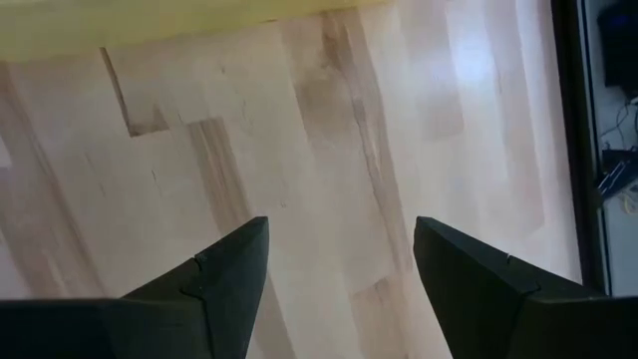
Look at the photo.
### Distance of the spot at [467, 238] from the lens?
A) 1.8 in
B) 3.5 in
B) 3.5 in

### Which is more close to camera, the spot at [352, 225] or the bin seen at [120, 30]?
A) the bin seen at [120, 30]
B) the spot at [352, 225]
A) the bin seen at [120, 30]

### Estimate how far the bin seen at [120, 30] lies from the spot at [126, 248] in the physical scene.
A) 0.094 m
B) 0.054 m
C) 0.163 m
A) 0.094 m

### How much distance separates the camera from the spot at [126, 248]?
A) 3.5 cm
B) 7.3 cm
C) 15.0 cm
C) 15.0 cm

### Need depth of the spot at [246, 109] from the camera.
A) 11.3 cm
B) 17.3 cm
B) 17.3 cm

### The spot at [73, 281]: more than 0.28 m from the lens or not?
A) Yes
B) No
B) No

